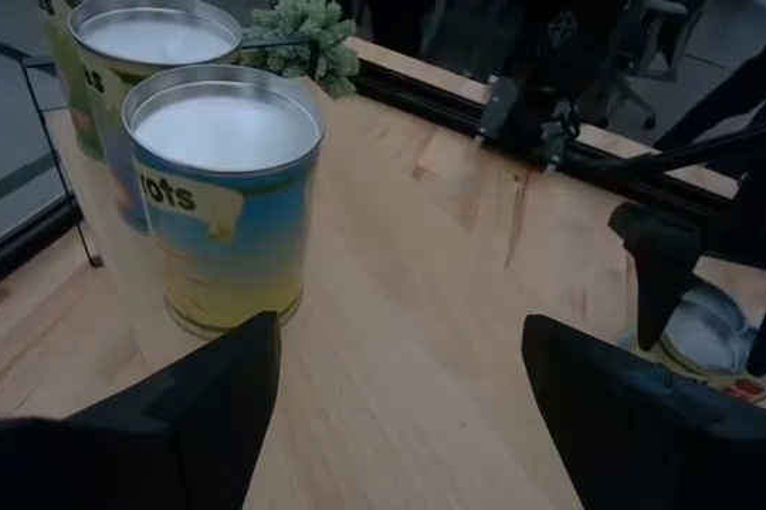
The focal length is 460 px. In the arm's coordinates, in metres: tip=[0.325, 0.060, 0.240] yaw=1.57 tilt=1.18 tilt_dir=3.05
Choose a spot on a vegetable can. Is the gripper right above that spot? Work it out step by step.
Vegetable can: pixel (223, 211)
Spot straight below the gripper: (343, 497)
Error right in the image ≈ -0.058 m
Error up in the image ≈ 0.061 m
Image right, in the arm's axes = (cos(yaw), sin(yaw)) = (cos(1.57), sin(1.57)) = (0.001, 1.000)
Image up, in the arm's axes = (-sin(yaw), cos(yaw)) = (-1.000, 0.001)
Move = error right · image right + error up · image up = -0.058 · (0.001, 1.000) + 0.061 · (-1.000, 0.001) = (-0.061, -0.058) m
Target = tip + move = (0.325, 0.060) + (-0.061, -0.058) = (0.264, 0.002) m
Length of the move = √((-0.061)² + (-0.058)²) = 0.084 m
Lined up (within 0.02 m)? 0.084 ≥ 0.02, so no
